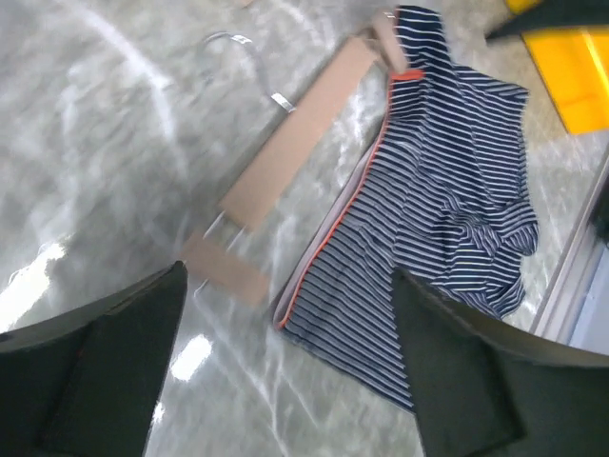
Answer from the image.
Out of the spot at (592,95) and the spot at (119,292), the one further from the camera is the spot at (592,95).
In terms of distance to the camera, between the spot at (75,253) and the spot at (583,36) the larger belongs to the spot at (583,36).
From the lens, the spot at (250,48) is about 27.4 cm away.
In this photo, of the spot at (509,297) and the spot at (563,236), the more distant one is the spot at (563,236).
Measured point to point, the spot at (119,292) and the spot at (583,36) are 50.7 cm apart.
